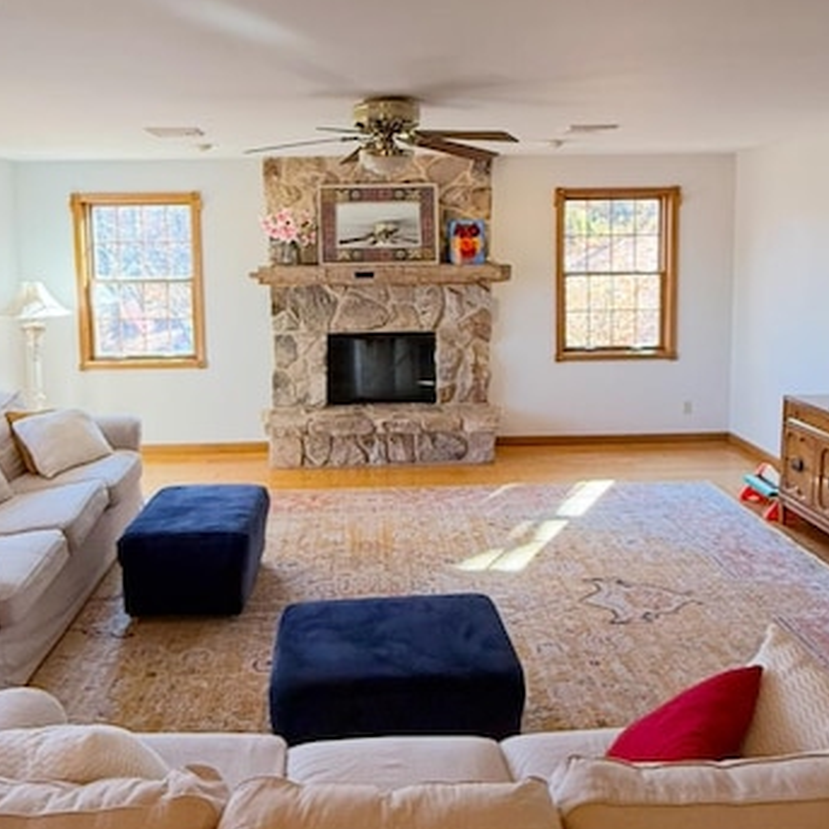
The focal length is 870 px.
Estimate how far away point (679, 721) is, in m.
1.917
